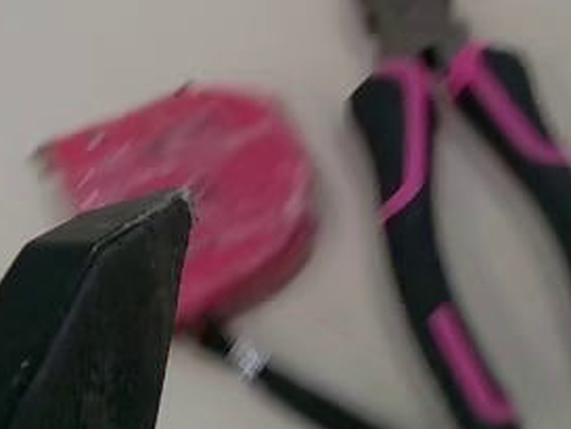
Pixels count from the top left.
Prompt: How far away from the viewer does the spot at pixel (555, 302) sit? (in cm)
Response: approx. 18.9 cm

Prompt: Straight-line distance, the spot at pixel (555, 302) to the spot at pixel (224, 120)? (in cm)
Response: approx. 9.3 cm

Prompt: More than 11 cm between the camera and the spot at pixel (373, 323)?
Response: yes

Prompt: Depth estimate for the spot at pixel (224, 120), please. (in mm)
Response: approx. 211 mm

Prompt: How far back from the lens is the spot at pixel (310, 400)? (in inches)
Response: approx. 7.5 in

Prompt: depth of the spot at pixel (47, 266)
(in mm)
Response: approx. 77 mm

